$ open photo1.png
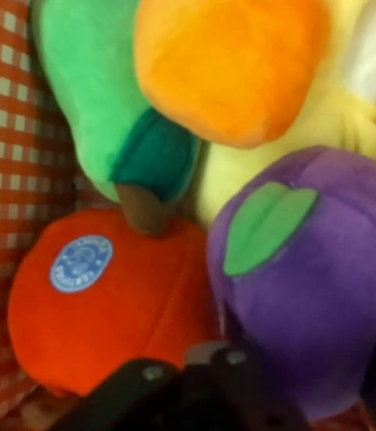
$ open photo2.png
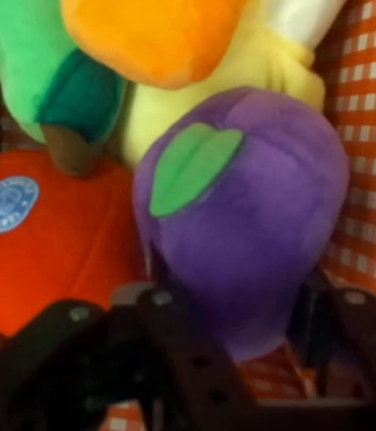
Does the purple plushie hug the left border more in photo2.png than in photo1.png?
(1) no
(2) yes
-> 2
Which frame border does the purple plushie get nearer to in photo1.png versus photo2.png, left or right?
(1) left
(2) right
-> 2
